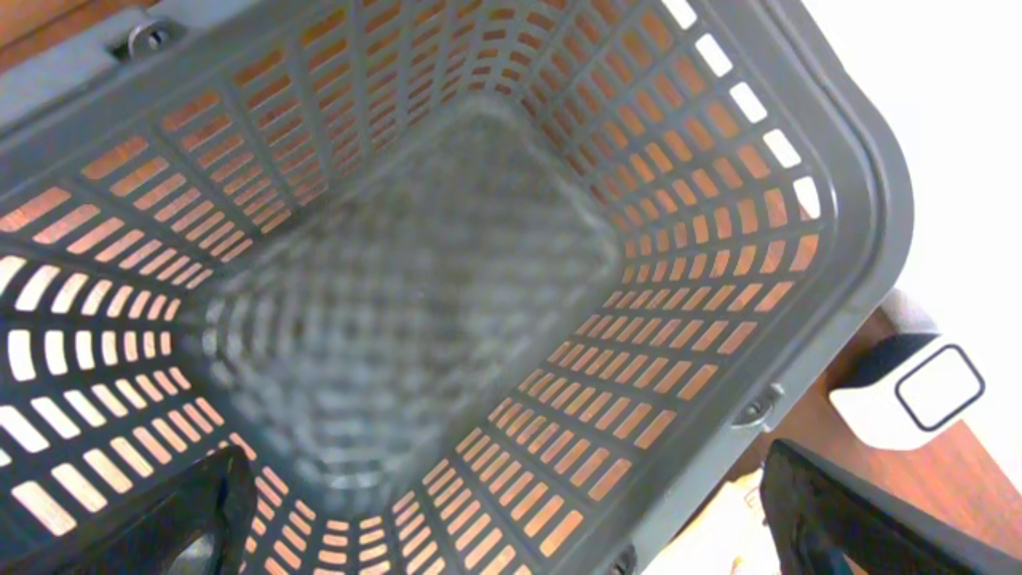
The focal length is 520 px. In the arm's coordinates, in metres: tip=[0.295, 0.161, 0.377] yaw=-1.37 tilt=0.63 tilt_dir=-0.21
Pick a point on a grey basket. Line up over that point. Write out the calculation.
Grey basket: at (459, 248)
Spot straight below the gripper: (390, 374)
Offset right in the picture: about 0.056 m
Offset up in the picture: about 0.112 m
Picture right, in the arm's axes = (cos(yaw), sin(yaw)) = (cos(-1.37), sin(-1.37)) = (0.199, -0.980)
Picture up, in the arm's axes = (-sin(yaw), cos(yaw)) = (0.980, 0.199)
Move = offset right * picture right + offset up * picture up = 0.056 * (0.199, -0.980) + 0.112 * (0.980, 0.199) = (0.121, -0.033) m
Goal = tip + move = (0.295, 0.161) + (0.121, -0.033) = (0.416, 0.128) m
Distance to move = sqrt(0.121^2 + (-0.033)^2) = 0.125 m
Already lined up (within 0.02 m)? 0.125 >= 0.02, so no
